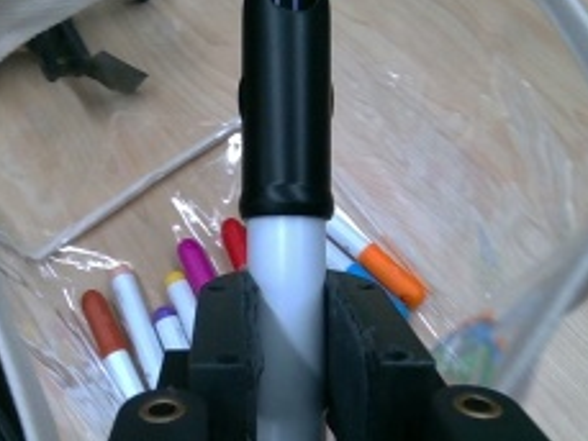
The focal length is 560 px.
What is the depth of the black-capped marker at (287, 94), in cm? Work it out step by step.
Real size ≈ 1.7 cm
Opposite edges: (240, 94), (332, 94)
Size in the image = 332 − 240 = 92 px
Depth = focal length × real size / size in the image = 560 × 1.7 / 92 = 10.3 cm
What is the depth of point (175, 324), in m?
0.339
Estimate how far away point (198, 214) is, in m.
0.382
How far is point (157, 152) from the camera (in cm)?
40.3
